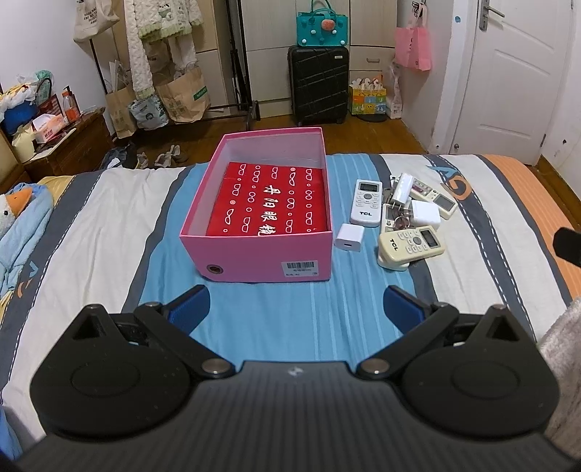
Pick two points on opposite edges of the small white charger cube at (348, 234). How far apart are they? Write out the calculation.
Actual span ≈ 4.6 cm
Edges: (346, 250), (351, 224)
Span in pixels = √((351 − 346)² + (250 − 224)²) = 26 px
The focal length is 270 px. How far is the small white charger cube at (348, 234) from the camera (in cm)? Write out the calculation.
Depth = focal length × actual span / span in pixels = 270 × 4.6 / 26 = 47.8 cm
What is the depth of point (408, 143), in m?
1.54
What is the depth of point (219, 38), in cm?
144.2
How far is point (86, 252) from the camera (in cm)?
48.4
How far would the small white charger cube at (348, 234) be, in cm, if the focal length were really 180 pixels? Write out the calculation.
Depth = focal length × actual span / span in pixels = 180 × 4.6 / 26 = 31.8 cm
